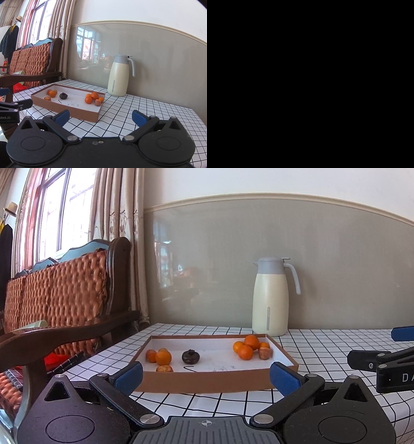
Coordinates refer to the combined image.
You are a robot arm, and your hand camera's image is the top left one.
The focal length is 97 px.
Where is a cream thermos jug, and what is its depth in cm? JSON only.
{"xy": [118, 76], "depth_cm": 60.2}
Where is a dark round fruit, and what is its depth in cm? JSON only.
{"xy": [63, 95], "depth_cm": 48.2}
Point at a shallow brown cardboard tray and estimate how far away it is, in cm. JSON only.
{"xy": [72, 110], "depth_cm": 34.8}
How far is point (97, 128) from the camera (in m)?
0.32
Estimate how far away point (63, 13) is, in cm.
74.2
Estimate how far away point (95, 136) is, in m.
0.28
